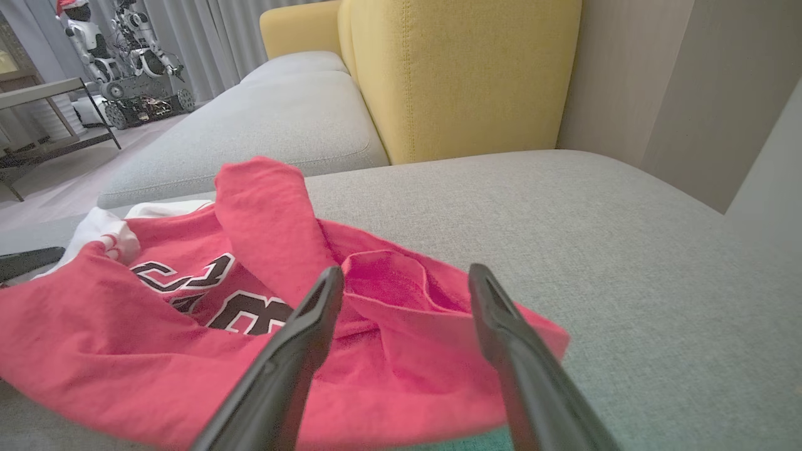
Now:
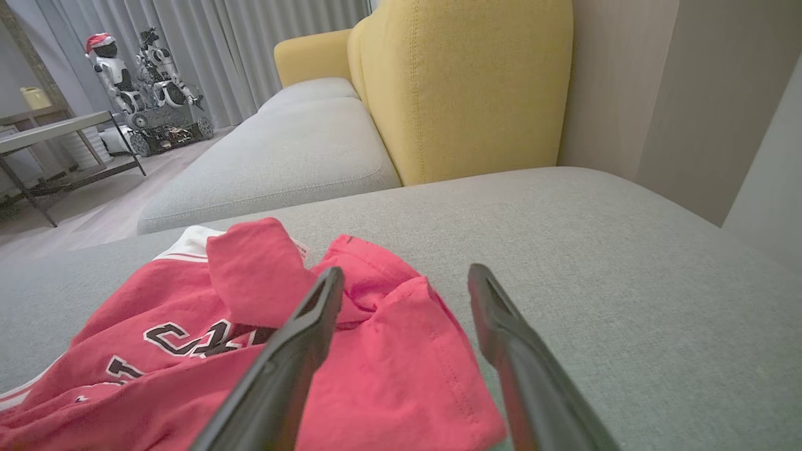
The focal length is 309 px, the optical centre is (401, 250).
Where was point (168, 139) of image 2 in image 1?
[145, 111]
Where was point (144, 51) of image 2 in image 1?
[120, 15]
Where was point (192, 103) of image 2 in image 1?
[171, 73]
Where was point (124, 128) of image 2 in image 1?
[98, 97]
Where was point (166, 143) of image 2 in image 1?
[144, 115]
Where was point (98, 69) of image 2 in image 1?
[69, 32]
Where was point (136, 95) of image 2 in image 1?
[111, 63]
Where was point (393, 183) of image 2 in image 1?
[380, 161]
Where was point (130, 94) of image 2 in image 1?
[105, 61]
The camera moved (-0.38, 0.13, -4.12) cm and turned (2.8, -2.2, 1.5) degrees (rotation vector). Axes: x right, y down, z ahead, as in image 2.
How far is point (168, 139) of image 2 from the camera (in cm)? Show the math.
Same point in image 1: (145, 111)
Lens distortion: too large to triangulate
Estimated depth ≈ 275.4 cm
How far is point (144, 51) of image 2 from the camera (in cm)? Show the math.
Same point in image 1: (120, 15)
Lens distortion: too large to triangulate
Estimated depth ≈ 260.8 cm
